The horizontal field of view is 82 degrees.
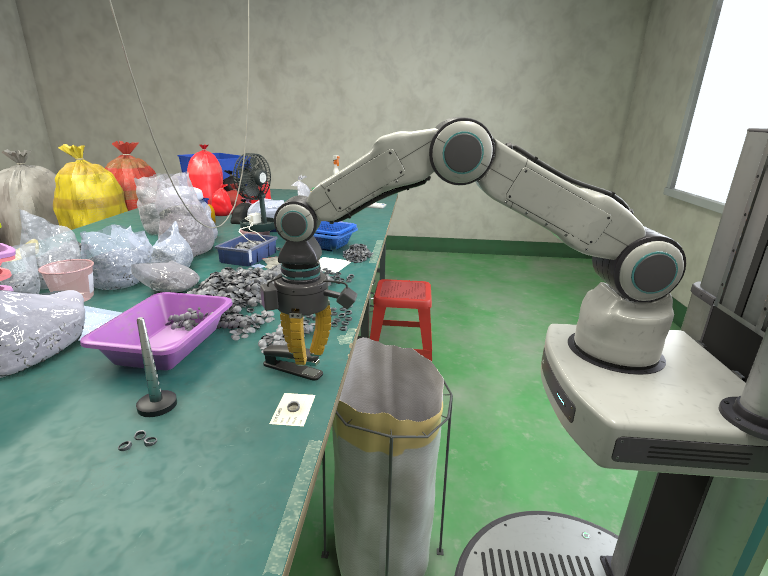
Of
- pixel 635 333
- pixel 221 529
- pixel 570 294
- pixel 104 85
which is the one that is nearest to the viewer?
pixel 221 529

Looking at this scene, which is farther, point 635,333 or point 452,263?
point 452,263

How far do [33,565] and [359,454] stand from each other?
0.633 metres

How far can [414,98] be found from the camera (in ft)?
13.119

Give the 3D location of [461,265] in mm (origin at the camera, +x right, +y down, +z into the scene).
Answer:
(720, -209, 4111)

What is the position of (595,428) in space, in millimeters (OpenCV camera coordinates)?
(293, 195, 613)

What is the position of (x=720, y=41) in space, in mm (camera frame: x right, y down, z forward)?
(2073, -1519, 2728)

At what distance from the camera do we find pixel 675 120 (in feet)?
10.426

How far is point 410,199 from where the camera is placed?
4333mm

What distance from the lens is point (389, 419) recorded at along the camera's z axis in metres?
1.010

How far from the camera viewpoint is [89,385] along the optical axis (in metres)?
0.940

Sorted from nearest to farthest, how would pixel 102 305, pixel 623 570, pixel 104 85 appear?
pixel 623 570, pixel 102 305, pixel 104 85

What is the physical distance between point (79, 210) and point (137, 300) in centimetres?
155.2

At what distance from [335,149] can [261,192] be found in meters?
2.415

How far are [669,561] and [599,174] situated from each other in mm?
3892

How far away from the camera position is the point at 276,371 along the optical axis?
3.304 feet

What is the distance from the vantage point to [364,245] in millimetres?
1872

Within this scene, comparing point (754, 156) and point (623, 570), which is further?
point (623, 570)

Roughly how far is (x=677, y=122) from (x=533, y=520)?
312.8 cm

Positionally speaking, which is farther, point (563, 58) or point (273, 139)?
point (273, 139)

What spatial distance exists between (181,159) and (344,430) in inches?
100.28

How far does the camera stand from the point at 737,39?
258.0 centimetres

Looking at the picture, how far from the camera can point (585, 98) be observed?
3.888 metres
